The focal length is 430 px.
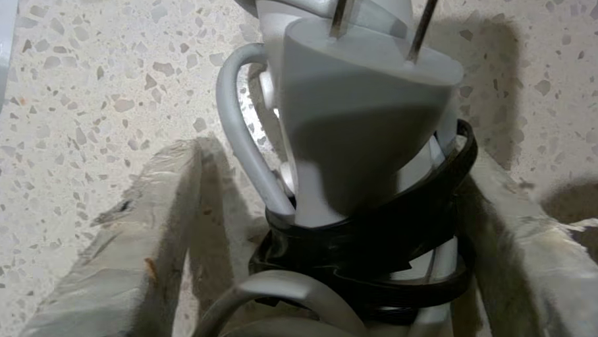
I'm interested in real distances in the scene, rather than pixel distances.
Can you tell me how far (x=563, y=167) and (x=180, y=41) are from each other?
12.0 centimetres

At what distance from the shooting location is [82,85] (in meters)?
0.130

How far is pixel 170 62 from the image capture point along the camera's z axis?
5.08 inches

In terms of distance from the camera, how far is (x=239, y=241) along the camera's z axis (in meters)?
0.132

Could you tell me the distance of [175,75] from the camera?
0.424 feet

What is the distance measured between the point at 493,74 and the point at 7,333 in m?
0.174

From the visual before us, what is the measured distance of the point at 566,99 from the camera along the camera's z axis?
0.404 feet

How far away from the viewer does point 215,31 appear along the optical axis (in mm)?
128

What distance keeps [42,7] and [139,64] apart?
35 mm

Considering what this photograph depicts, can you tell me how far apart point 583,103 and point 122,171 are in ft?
0.458

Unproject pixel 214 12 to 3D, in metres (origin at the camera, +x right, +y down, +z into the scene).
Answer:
(-0.026, -0.047, 0.127)

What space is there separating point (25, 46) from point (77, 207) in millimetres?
53

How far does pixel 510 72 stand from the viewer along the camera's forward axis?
0.124 metres

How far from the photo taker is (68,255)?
0.132 meters

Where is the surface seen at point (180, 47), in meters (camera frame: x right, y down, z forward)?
(-0.037, -0.037, 0.129)

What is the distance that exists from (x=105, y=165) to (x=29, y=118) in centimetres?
2.9

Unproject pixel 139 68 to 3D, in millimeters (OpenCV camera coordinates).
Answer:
(-50, -31, 129)

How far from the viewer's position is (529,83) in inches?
4.86
